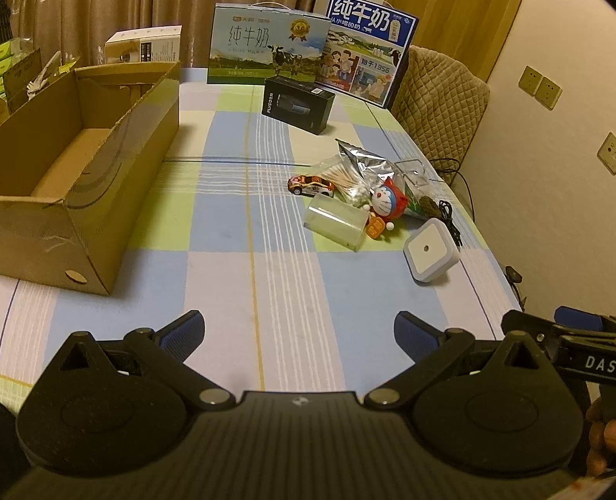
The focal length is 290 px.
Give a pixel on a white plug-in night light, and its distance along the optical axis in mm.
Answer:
(431,252), 322 mm

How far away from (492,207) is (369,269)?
31.96 inches

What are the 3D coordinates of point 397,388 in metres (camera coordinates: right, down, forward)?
(0.022, 0.035, 0.064)

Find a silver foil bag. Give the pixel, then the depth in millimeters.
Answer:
(366,160), 427 millimeters

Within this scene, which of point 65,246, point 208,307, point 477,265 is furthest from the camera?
point 477,265

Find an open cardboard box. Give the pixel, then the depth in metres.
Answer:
(89, 213), 0.181 metres

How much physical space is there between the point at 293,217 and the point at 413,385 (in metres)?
0.313

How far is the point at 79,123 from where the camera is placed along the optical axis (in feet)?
1.188

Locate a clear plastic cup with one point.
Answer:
(335,223)

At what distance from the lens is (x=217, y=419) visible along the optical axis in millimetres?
52

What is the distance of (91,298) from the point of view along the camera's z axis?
0.746 ft

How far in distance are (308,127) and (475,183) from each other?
76.4cm

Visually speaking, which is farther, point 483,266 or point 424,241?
point 483,266

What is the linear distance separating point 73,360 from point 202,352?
17.9 centimetres

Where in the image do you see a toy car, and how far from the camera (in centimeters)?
(310,184), 38.6 centimeters

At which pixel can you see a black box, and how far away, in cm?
(297, 103), 47.9 cm

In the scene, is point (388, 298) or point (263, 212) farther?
point (263, 212)

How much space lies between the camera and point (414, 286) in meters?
0.335

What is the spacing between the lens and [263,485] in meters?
0.036

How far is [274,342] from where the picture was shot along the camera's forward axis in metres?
0.256

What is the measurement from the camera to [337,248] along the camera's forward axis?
348 millimetres

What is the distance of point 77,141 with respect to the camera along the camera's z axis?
35.8cm

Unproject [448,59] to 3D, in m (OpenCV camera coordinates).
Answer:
(0.447, -0.590, 0.681)
